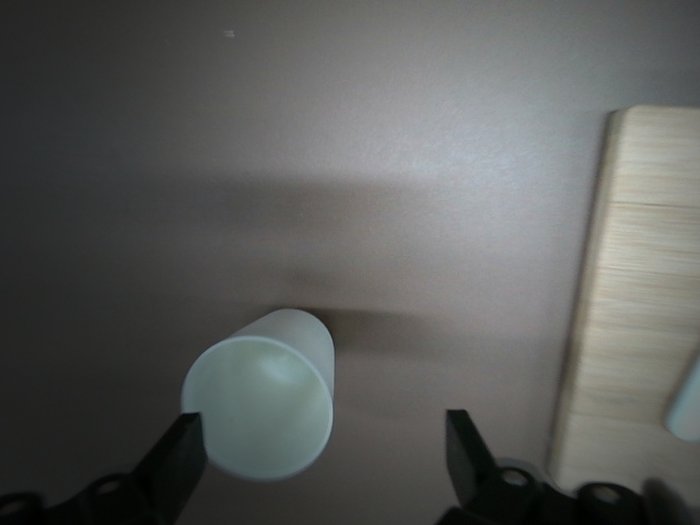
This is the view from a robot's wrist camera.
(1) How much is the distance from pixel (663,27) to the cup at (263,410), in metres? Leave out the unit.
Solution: 0.315
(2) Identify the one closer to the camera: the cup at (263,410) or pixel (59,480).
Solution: cup at (263,410)
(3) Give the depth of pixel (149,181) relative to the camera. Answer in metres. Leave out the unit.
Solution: 0.271
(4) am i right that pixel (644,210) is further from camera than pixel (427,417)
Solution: No.
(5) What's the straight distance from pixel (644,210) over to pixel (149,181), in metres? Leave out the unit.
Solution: 0.297
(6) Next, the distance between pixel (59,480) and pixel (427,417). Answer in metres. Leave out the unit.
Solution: 0.282
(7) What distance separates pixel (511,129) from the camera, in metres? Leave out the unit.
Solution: 0.246
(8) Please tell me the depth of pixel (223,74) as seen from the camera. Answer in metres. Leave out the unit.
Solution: 0.255
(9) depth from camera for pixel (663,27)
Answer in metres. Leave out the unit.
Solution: 0.229
